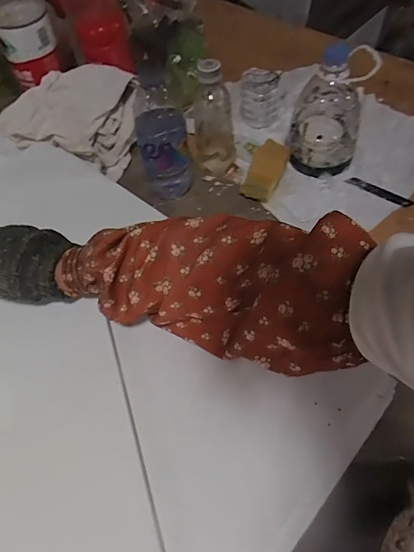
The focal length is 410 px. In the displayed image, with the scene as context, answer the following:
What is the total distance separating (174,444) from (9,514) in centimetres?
42.9

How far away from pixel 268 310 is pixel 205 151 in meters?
0.400

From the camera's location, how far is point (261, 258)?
0.971 feet

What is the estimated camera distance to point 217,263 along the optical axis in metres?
0.316

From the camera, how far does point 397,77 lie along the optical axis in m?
0.747

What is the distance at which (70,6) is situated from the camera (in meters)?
0.734

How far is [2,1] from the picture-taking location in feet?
2.040

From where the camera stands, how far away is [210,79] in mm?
528

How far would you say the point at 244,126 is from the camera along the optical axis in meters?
0.703

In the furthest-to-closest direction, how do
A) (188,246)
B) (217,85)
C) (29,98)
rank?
1. (29,98)
2. (217,85)
3. (188,246)

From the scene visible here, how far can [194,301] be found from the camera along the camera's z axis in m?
0.331

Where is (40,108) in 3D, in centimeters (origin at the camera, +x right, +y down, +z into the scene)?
(-24.8, -25.0, 60.9)

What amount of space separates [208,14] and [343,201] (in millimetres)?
651

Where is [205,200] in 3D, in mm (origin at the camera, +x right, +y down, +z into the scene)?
(-3, -116, 625)

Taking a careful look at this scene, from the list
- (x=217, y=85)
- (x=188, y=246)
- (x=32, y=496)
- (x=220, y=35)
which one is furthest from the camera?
(x=220, y=35)

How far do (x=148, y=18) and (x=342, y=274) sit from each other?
74.2 cm

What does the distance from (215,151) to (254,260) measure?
36.7 cm

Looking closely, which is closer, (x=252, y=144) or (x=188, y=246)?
(x=188, y=246)

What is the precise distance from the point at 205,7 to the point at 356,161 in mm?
583

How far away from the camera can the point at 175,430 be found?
0.400 m

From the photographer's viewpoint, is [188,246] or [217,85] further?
[217,85]

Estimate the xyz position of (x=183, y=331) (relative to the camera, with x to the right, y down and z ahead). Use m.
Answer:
(-0.023, 0.053, 0.393)
